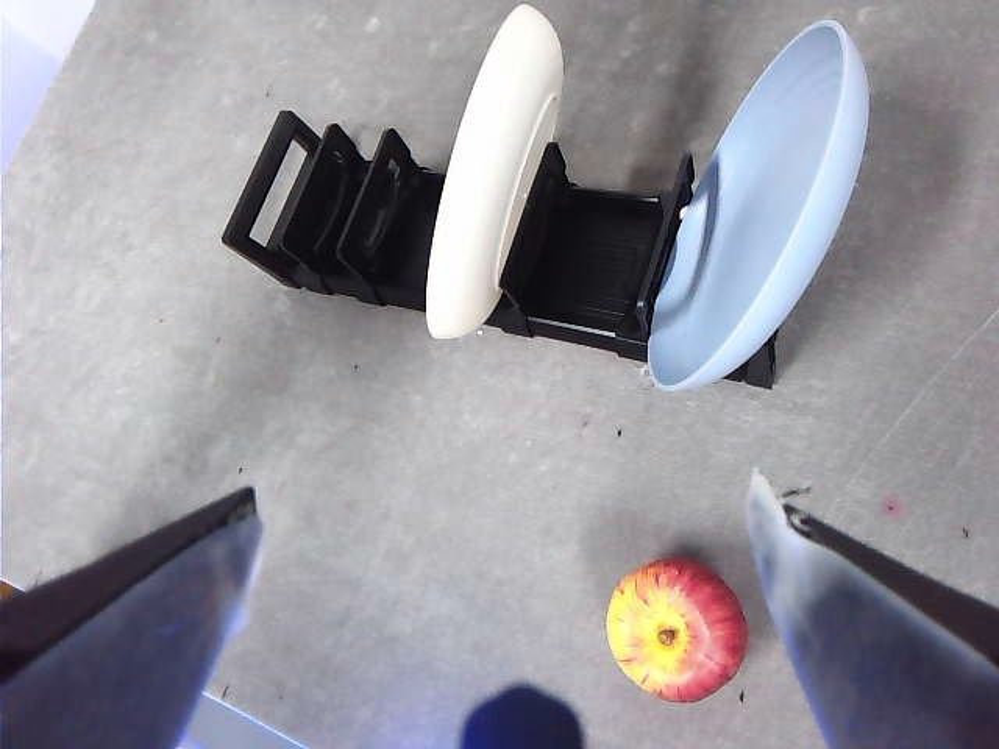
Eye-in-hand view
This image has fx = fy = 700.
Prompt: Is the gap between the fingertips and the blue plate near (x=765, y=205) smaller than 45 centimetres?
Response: yep

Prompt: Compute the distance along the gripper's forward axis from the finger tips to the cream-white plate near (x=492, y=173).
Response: 9.4 inches

